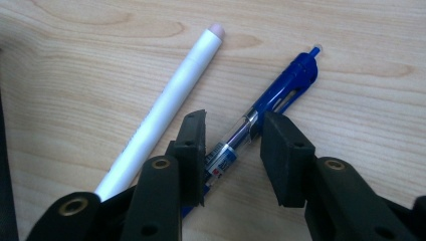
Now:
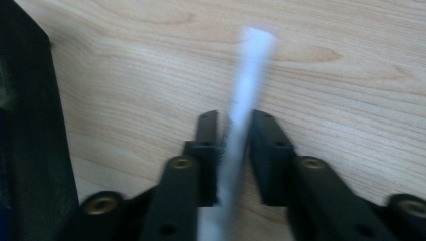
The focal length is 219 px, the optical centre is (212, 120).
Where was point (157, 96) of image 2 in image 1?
[94, 90]
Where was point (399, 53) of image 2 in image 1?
[313, 35]
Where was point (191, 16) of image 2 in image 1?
[129, 16]
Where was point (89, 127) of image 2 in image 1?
[30, 122]
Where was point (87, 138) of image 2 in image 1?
[28, 132]
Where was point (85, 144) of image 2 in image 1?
[25, 138]
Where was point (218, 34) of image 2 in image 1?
[152, 30]
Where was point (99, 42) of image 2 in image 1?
[44, 45]
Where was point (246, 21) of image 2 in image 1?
[178, 17]
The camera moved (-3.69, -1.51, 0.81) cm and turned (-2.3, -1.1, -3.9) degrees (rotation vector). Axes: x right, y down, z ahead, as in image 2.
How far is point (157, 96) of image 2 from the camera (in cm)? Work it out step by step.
Same point in image 1: (94, 90)
Lens distortion: small
Without the rotation = (94, 90) rotated by (2.3, 1.1, 3.9) degrees = (101, 74)
Disparity in x = 101 - 157 = -56 px
Pixels from centre = 101 - 212 = -111 px
Depth = (focal length * move right - pixels from centre * move ahead) / disparity = (219 * (-3.69) - (-111) * 0.81) / (-56) = (-808.11 - (-89.91)) / (-56) = -718.2 / (-56) = 12.8 cm
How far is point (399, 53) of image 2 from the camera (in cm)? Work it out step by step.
Same point in image 1: (313, 35)
Lens distortion: small
Without the rotation = (313, 35) rotated by (2.3, 1.1, 3.9) degrees = (326, 31)
Disparity in x = 326 - 399 = -73 px
Pixels from centre = 326 - 212 = 114 px
Depth = (focal length * move right - pixels from centre * move ahead) / disparity = (219 * (-3.69) - 114 * 0.81) / (-73) = (-808.11 - 92.34) / (-73) = -900.45 / (-73) = 12.3 cm
